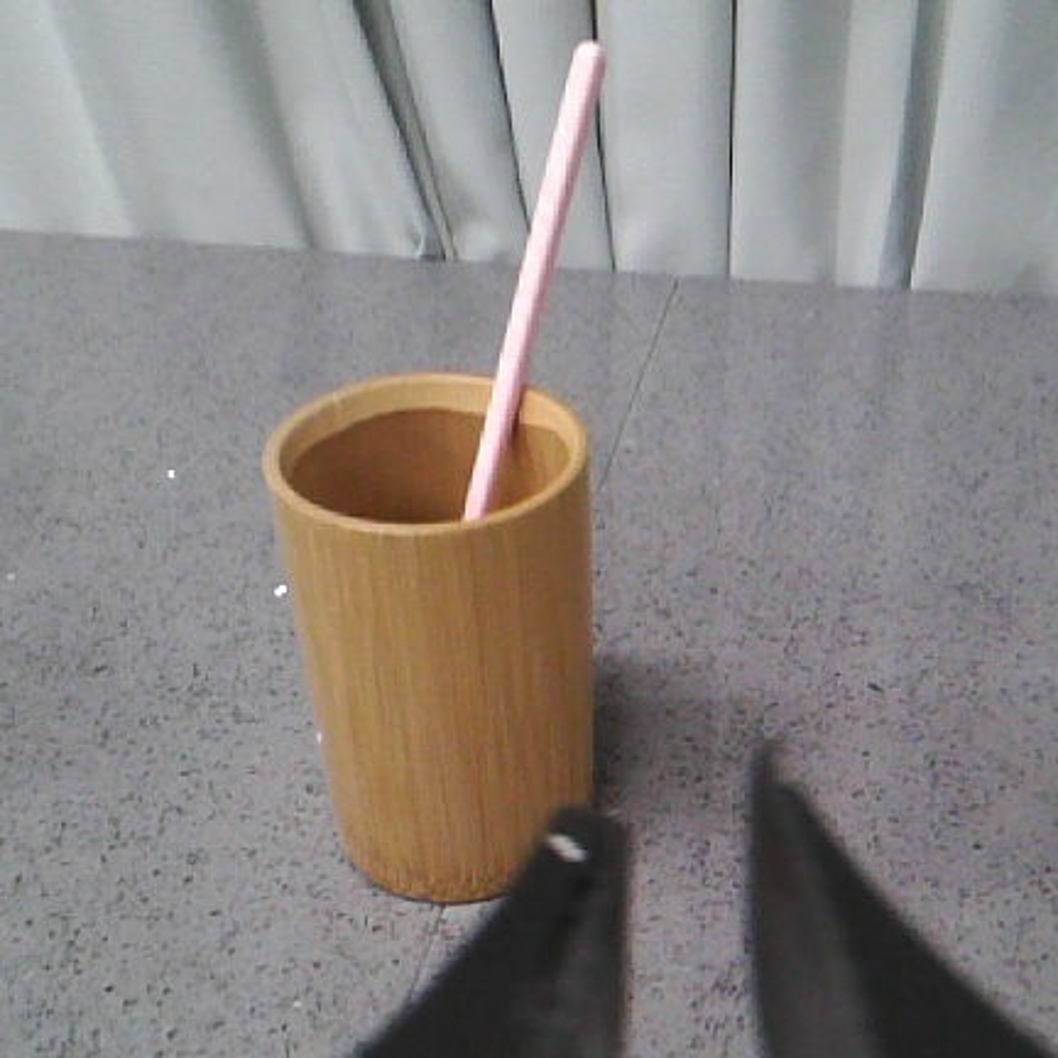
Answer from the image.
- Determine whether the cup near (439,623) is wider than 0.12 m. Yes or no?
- no
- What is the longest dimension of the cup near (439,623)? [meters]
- roughly 0.150 m
